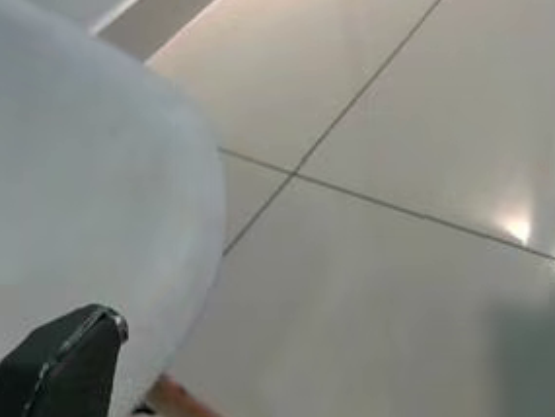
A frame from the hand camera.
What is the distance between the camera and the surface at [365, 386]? 0.790 metres
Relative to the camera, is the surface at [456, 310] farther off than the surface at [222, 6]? no
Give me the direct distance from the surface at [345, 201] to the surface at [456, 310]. 0.198 metres
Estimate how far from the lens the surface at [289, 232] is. 0.931 metres
